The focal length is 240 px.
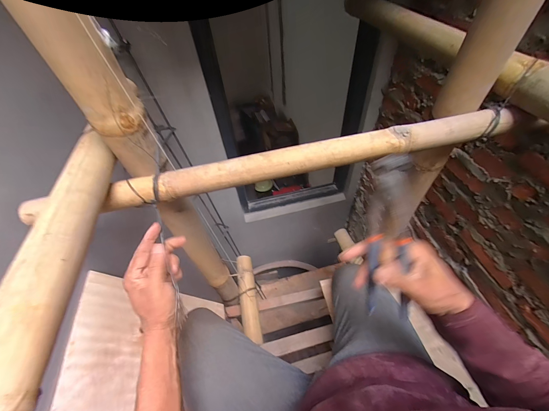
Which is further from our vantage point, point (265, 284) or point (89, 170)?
point (265, 284)

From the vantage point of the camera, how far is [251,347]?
18.98 inches

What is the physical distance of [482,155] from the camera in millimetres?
646

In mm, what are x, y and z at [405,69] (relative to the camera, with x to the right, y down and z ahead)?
(453, -468, 825)

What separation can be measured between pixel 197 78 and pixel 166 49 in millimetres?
116

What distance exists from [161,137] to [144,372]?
0.743 m

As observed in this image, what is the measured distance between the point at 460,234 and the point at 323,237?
3.101ft

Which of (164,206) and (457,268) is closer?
(164,206)

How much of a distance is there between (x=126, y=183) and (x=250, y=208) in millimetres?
1107

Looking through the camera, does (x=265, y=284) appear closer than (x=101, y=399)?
No

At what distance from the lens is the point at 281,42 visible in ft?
7.291

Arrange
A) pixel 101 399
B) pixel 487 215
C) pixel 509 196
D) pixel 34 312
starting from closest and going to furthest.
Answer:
pixel 34 312 → pixel 101 399 → pixel 509 196 → pixel 487 215

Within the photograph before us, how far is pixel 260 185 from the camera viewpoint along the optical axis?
97.37 inches

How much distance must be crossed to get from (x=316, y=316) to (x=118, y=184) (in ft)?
5.498

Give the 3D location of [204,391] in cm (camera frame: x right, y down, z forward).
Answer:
(-12.0, 31.8, 40.9)

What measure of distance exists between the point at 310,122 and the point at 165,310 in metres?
2.396

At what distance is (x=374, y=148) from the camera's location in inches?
15.13

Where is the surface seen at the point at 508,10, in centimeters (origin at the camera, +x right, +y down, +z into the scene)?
(31.1, -25.9, 31.8)

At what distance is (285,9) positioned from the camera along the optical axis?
1.927m

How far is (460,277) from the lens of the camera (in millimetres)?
826

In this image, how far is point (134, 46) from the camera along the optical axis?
25.82 inches

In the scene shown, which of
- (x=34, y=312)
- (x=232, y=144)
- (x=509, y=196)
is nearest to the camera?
(x=34, y=312)

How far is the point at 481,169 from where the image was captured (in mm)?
660
